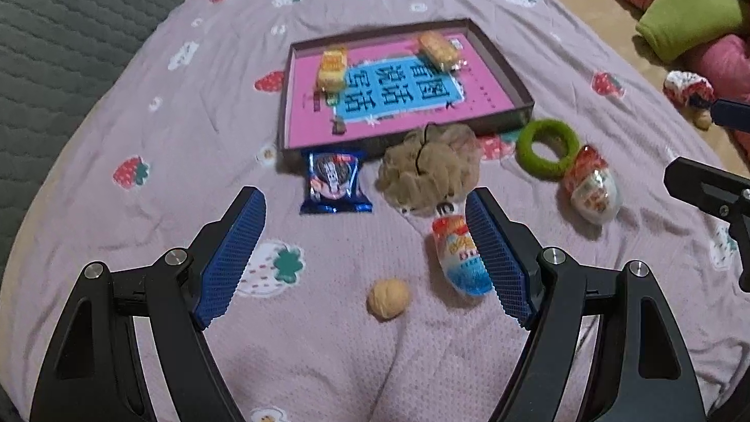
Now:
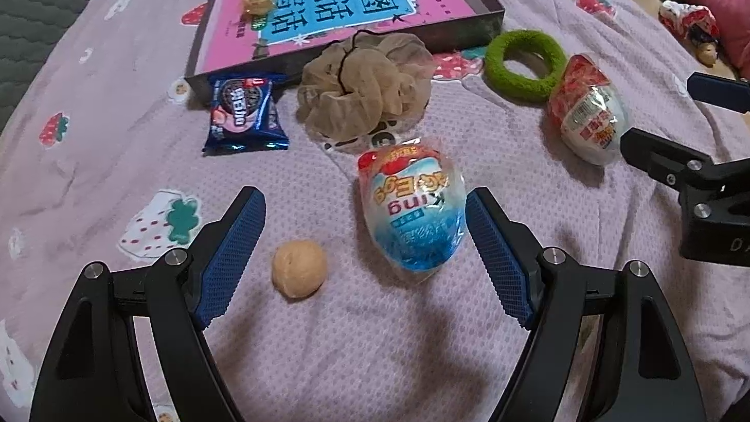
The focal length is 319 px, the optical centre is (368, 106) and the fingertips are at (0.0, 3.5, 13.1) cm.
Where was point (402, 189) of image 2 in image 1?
[469, 244]
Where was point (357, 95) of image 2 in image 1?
[431, 176]
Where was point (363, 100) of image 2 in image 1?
[435, 180]
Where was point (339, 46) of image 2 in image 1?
[415, 138]
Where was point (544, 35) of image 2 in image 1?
[564, 124]
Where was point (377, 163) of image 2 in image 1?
[450, 227]
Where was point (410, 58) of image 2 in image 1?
[463, 144]
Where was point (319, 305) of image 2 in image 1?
[405, 322]
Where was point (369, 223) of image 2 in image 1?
[443, 266]
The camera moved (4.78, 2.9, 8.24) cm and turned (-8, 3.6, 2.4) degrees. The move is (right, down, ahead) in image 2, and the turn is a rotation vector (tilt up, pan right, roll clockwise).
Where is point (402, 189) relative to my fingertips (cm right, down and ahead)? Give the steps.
Match in image 1: (469, 244)
Lens distortion: too large to triangulate
Estimated depth ≈ 14.4 cm
Right of the camera ≈ 1.6 cm
Down from the camera ≈ 3.9 cm
From the fingertips = (right, down, depth) - fingertips = (1.6, 3.9, 14.4) - (0.0, 3.5, 13.1) = (1.6, 0.4, 1.3) cm
Between the fingers? maybe
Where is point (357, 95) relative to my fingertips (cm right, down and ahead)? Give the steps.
Match in image 1: (431, 176)
Lens distortion: small
Corrected for the turn = (431, 176) rotated by (8, -3.6, -2.4) degrees = (411, 128)
Parallax in x = 411 - 357 = 54 px
Pixels from centre = 411 - 368 = 43 px
Depth = (focal length × move right - pixels from centre × move ahead) / parallax = (319 × 4.78 - 43 × 8.24) / 54 = (1524.82 - 354.32) / 54 = 1170.5 / 54 = 21.7 cm
Right of the camera = (x - centre x) × depth / focal length = (357 - 368) × 21.7 / 319 = -0.7 cm
Down from the camera = (y - centre y) × depth / focal length = (95 - 106) × 21.7 / 319 = -0.7 cm
From the fingertips = (right, down, depth) - fingertips = (-0.7, -0.7, 21.7) - (0.0, 3.5, 13.1) = (-0.7, -4.2, 8.6) cm
Between the fingers? no
